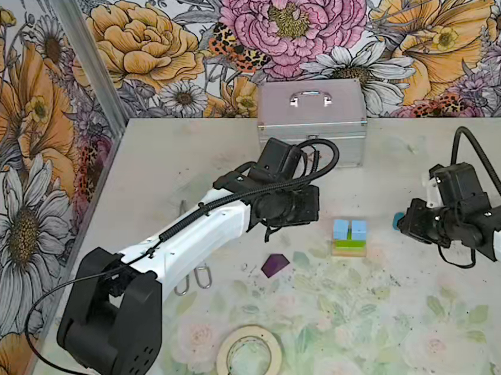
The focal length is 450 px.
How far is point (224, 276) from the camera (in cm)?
94.3
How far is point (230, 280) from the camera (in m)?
0.932
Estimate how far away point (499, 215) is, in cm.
65.3
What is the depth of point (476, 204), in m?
0.703
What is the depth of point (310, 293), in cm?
92.1
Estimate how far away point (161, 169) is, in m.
1.120
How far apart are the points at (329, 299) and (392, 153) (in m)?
0.434
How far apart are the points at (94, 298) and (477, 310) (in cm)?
72.4
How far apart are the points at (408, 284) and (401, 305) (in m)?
0.048
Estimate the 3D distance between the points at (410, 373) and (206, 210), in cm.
51.7
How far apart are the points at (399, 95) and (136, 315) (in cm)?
92.7
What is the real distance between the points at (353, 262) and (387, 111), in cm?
48.4
